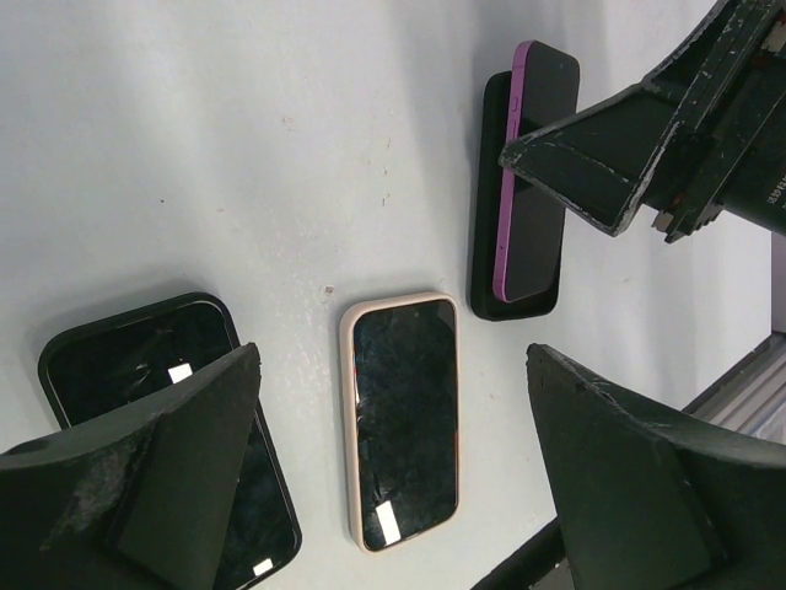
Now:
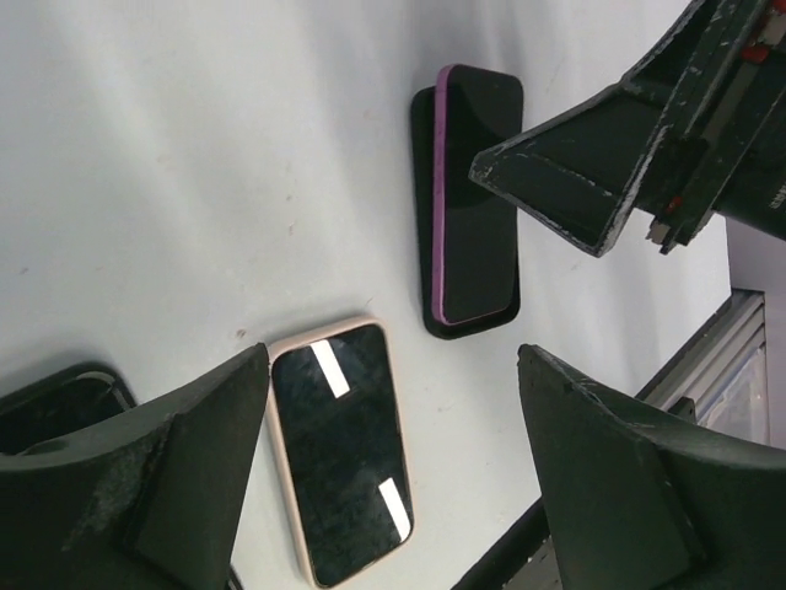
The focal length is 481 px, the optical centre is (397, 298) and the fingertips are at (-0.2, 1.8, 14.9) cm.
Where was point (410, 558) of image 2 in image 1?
[451, 537]
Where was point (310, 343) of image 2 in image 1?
[389, 308]
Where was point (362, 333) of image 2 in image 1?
[436, 306]
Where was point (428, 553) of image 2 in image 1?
[466, 537]
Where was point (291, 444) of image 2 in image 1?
[361, 402]
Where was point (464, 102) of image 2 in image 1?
[535, 80]
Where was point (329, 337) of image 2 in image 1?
[406, 305]
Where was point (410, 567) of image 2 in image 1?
[449, 546]
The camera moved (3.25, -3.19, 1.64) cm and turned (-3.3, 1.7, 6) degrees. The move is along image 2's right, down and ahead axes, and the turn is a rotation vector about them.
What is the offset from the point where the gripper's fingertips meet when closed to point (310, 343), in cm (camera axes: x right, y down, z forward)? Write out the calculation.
In image 1: (389, 308)
Lens distortion: small
With the camera's turn undone = (389, 308) rotated by (3.3, -1.7, -6) degrees = (374, 282)
Shift in x = 374 - 310 = 64 px
Pixels from centre = 374 - 397 = -23 px
Depth = (focal length · move right - pixels from centre · move ahead) / shift = (481 · 3.25 - (-23) · 1.64) / 64 = (1563.25 - (-37.72)) / 64 = 1600.97 / 64 = 25.0 cm
Right of the camera = (x - centre x) · depth / focal length = (310 - 397) · 25.0 / 481 = -4.5 cm
Down from the camera = (y - centre y) · depth / focal length = (343 - 298) · 25.0 / 481 = 2.3 cm
From the fingertips = (right, down, depth) - fingertips = (-4.5, 2.3, 25.0) - (-0.2, 1.8, 14.9) = (-4.3, 0.5, 10.1) cm
If I closed now, would that point be between the fingertips? no
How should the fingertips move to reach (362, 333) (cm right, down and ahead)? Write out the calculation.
In image 1: (436, 306)
Lens distortion: small
With the camera's turn undone = (436, 306) rotated by (3.3, -1.7, -6) degrees = (421, 275)
Shift in x = 421 - 362 = 59 px
Pixels from centre = 421 - 397 = 24 px
Depth = (focal length · move right - pixels from centre · move ahead) / shift = (481 · 3.25 - 24 · 1.64) / 59 = (1563.25 - 39.36) / 59 = 1523.89 / 59 = 25.8 cm
Right of the camera = (x - centre x) · depth / focal length = (362 - 397) · 25.8 / 481 = -1.9 cm
Down from the camera = (y - centre y) · depth / focal length = (333 - 298) · 25.8 / 481 = 1.9 cm
From the fingertips = (right, down, depth) - fingertips = (-1.9, 1.9, 25.8) - (-0.2, 1.8, 14.9) = (-1.7, 0.1, 10.9) cm
If I closed now, would that point be between the fingertips? no
